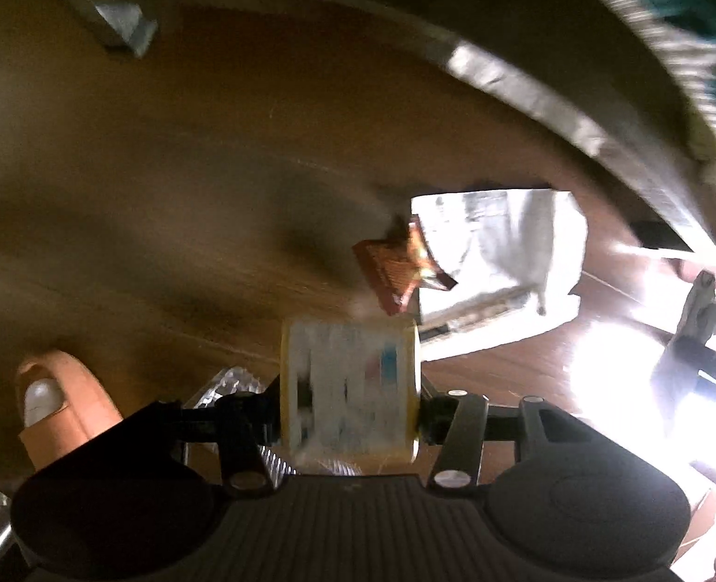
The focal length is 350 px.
**Relative to the spot at x=307, y=366, how far back does the spot at x=351, y=269 sit?
(A) 14.3 centimeters (B) 9.3 centimeters (C) 6.0 centimeters (D) 22.0 centimeters**
A

**Relative to the spot at x=283, y=225, how far back does the spot at x=607, y=418 sit?
(A) 26.8 centimeters (B) 11.0 centimeters (C) 17.2 centimeters**
B

**Relative to the spot at x=117, y=313, how far back does the spot at x=523, y=345 sit?
(A) 6.8 centimeters (B) 13.8 centimeters**
A

**Estimate, in the real 3D scene, the distance from the spot at x=351, y=269 to the spot at x=283, y=225.
(A) 5.9 centimeters (B) 1.8 centimeters (C) 3.3 centimeters (D) 10.6 centimeters**
A

**Tell me the distance from the viewpoint to the spot at x=378, y=97.
(A) 22.9 centimeters (B) 9.5 centimeters (C) 14.8 centimeters (D) 6.2 centimeters**
A

